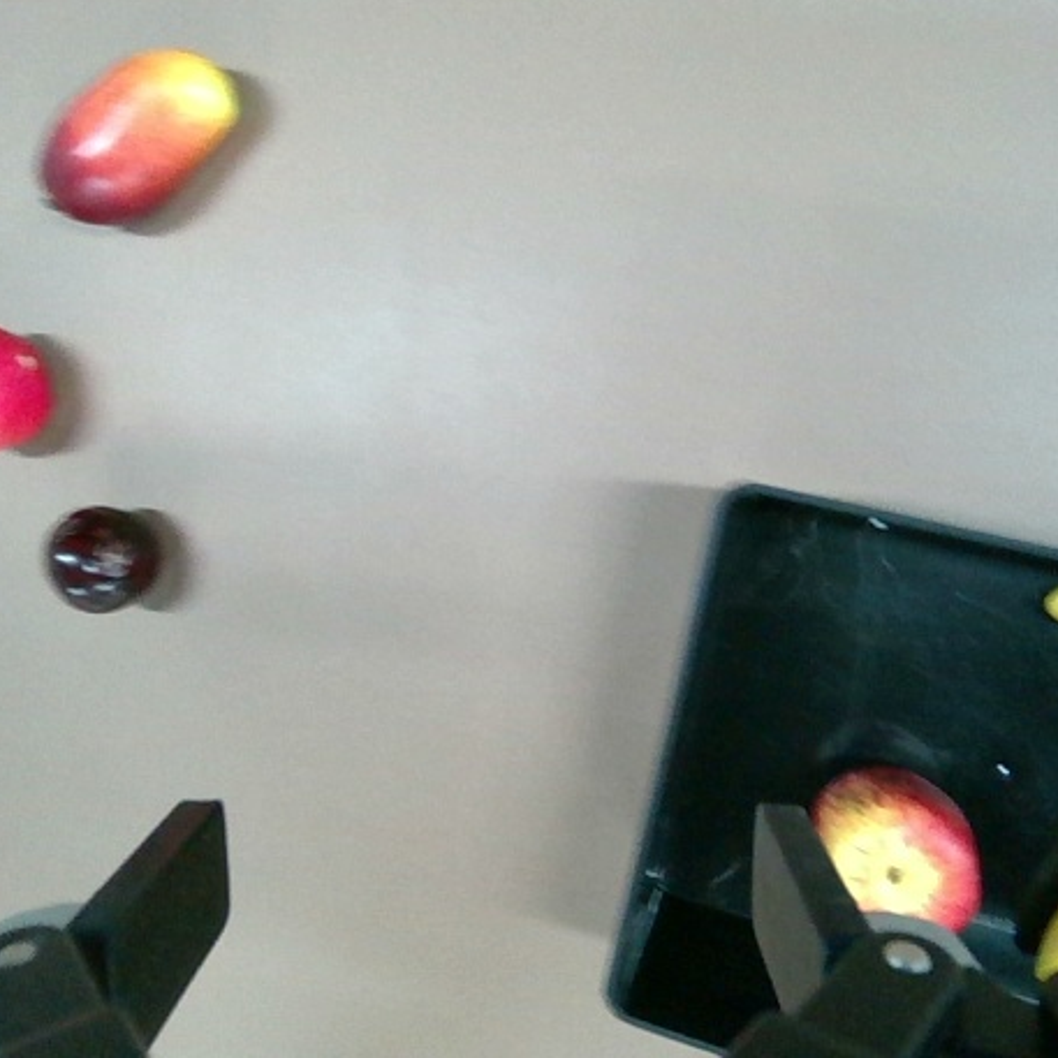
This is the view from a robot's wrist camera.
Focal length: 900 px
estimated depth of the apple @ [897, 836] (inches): 15.4
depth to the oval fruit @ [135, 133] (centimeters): 46.3
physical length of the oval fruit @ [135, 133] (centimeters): 11.4
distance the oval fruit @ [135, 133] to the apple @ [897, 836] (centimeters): 50.6
